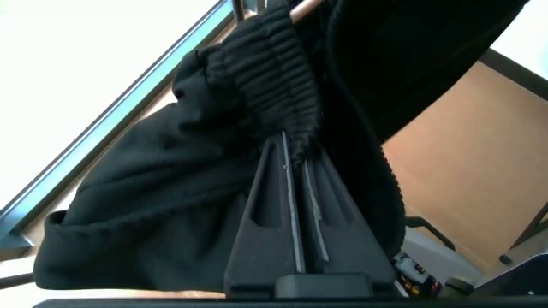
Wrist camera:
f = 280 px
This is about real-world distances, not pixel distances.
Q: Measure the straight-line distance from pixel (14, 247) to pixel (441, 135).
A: roughly 1.84 m
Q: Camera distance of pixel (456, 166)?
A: roughly 1.23 m
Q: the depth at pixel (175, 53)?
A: roughly 1.33 m
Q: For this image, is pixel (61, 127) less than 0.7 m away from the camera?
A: nope
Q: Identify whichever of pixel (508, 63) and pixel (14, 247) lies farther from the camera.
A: pixel (508, 63)
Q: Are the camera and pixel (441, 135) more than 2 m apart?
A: nope
